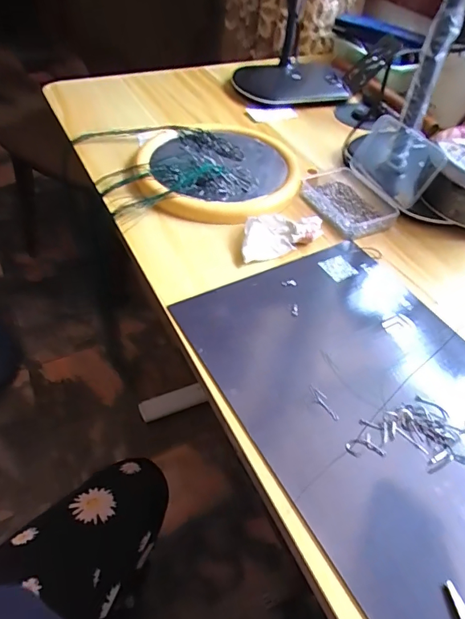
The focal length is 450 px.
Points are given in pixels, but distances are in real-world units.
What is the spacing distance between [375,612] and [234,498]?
83.3cm

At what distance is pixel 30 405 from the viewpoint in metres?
1.177

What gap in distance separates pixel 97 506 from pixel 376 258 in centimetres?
44.8

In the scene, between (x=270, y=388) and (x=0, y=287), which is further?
(x=0, y=287)

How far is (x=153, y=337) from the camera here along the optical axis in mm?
1319

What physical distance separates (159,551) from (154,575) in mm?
45

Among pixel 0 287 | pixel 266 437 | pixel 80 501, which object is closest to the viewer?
pixel 266 437

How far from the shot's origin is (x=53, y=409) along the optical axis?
3.810ft

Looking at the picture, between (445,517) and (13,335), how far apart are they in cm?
123.2

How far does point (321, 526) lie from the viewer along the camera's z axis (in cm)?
26.5

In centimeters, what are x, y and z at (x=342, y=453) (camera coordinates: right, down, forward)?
(7.2, 9.5, 29.6)

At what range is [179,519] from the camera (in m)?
1.011

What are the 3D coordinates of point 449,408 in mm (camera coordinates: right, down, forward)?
(157, 72, 324)

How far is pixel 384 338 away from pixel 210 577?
0.821m

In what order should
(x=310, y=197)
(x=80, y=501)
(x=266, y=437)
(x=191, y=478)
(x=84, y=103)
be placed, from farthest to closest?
1. (x=191, y=478)
2. (x=84, y=103)
3. (x=80, y=501)
4. (x=310, y=197)
5. (x=266, y=437)

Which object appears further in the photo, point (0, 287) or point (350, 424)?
point (0, 287)

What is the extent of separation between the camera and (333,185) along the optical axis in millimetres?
510

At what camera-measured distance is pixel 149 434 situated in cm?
114.1

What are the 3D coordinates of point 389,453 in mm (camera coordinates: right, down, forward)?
(105, 96, 299)

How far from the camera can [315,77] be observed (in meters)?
0.741

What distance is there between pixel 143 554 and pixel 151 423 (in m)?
0.538

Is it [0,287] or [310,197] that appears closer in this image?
[310,197]

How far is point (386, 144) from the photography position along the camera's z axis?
499 mm
